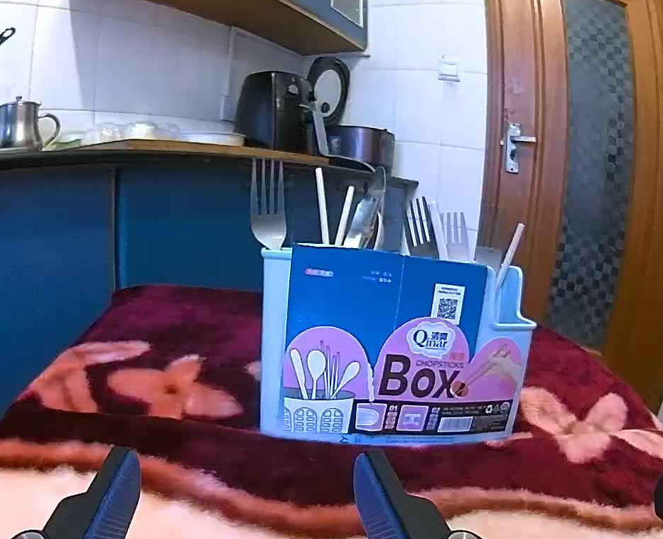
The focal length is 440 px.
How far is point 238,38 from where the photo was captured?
1.426 metres

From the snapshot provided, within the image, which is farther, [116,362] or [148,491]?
[116,362]

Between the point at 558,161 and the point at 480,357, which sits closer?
the point at 480,357

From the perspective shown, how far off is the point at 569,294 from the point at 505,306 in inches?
51.69

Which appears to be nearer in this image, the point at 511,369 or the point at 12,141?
the point at 511,369

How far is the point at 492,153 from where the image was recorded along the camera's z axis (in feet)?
4.849

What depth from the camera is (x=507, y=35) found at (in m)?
1.366

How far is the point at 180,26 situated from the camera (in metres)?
1.202

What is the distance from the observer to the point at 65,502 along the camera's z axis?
0.239 ft

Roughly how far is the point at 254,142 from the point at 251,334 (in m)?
0.959

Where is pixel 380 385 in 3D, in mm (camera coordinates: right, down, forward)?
(31, 69, 257)

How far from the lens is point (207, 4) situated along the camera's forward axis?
1.162 metres

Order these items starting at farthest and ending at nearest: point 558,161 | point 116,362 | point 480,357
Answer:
point 558,161
point 116,362
point 480,357

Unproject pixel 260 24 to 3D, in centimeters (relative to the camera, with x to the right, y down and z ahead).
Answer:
(-20.7, -88.0, 137.7)

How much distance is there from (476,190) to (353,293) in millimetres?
1437

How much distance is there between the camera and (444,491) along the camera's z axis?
21.7 centimetres

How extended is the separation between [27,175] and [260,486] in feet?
1.639

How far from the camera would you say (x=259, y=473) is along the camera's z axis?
21.6 centimetres

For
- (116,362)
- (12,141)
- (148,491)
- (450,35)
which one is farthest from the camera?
(450,35)

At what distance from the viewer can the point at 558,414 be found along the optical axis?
0.348m

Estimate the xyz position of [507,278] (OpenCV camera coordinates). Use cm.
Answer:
(13.8, 0.3, 32.5)

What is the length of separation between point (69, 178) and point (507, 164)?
1.380 m

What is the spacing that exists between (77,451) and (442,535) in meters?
0.216
